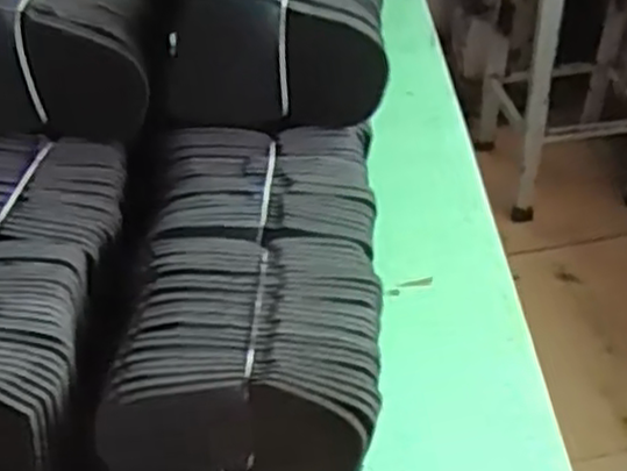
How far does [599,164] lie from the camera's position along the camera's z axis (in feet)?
5.99

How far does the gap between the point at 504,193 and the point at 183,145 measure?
56.42 inches

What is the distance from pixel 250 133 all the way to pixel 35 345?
21.3cm

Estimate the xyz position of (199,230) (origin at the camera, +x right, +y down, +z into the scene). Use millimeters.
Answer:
(-70, -3, 521)

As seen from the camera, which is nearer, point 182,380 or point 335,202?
point 182,380

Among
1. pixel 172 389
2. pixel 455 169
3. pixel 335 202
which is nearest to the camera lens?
pixel 172 389

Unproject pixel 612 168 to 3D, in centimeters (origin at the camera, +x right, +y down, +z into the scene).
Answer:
(64.5, -14.6, 182.1)

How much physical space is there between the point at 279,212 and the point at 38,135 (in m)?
0.19

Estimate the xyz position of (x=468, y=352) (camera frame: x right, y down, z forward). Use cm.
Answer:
(12.4, 9.4, 68.5)

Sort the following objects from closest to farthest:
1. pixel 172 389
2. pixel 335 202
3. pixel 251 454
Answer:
pixel 172 389
pixel 251 454
pixel 335 202

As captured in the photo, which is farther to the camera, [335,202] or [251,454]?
[335,202]

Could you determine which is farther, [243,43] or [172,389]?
[243,43]

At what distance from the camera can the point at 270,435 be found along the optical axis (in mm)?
491

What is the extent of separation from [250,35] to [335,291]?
0.636ft

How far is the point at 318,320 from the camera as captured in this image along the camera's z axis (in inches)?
18.64

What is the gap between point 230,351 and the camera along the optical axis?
18.11 inches

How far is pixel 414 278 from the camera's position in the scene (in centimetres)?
74.0

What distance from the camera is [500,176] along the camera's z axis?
196.5cm

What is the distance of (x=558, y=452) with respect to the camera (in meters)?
0.62

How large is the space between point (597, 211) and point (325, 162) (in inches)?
54.75

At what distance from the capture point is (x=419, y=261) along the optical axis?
0.75 metres

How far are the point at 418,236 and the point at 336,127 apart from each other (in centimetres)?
20.5

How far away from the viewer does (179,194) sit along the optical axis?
1.811 ft
